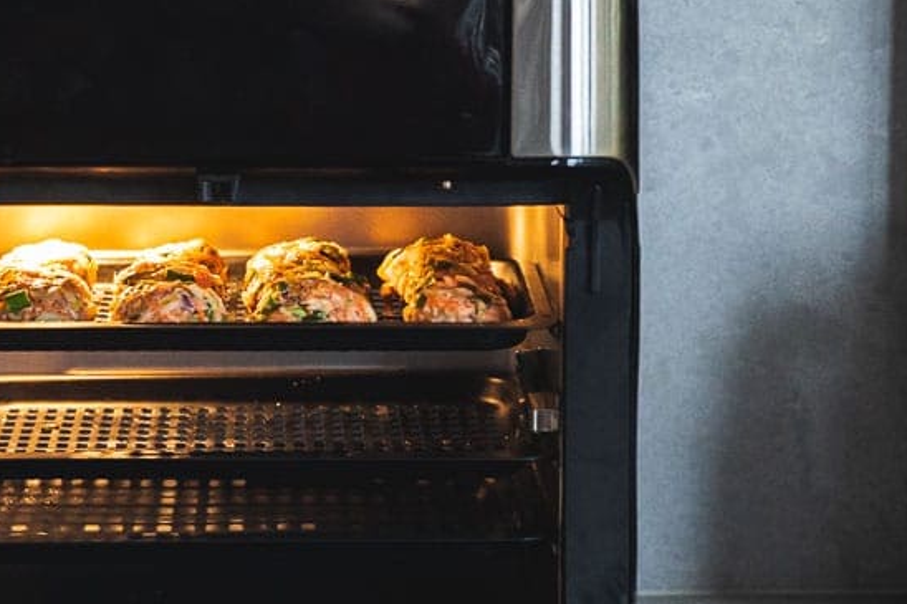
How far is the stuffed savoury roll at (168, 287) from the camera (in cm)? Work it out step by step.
Edge pixels: (115, 282), (228, 282)
Physical size ≈ 6.0 cm
Size in the image = 228 − 115 = 113 px
Focal length ≈ 2320 px
Depth = focal length × physical size ÷ size in the image = 2320 × 6.0 ÷ 113 = 123.2 cm
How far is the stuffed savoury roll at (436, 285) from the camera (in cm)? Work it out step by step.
Edge pixels: (378, 281), (500, 281)
Physical size ≈ 6.5 cm
Size in the image = 500 − 378 = 122 px
Depth = focal length × physical size ÷ size in the image = 2320 × 6.5 ÷ 122 = 123.6 cm
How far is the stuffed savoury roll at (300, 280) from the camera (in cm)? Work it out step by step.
Edge pixels: (241, 303), (374, 307)
Physical size ≈ 7.1 cm
Size in the image = √((374 − 241)² + (307 − 303)²) = 133 px
Depth = focal length × physical size ÷ size in the image = 2320 × 7.1 ÷ 133 = 123.8 cm
